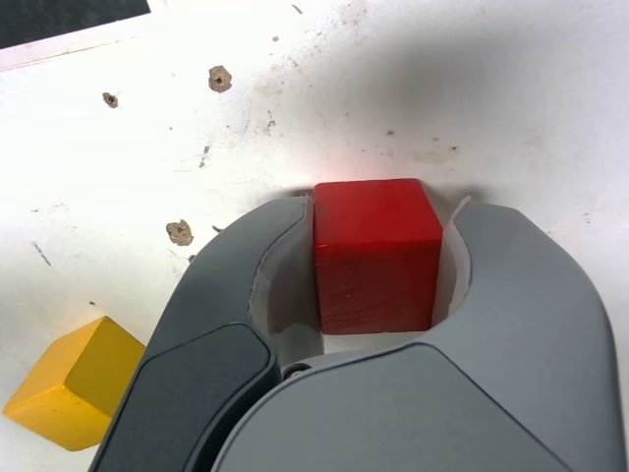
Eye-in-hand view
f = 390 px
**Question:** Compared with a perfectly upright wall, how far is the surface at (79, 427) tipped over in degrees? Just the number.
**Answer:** 89

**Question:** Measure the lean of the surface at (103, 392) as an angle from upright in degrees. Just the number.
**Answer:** 1

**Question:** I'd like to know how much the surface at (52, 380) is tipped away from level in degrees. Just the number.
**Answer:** 88

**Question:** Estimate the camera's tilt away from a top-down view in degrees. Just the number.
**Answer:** 34

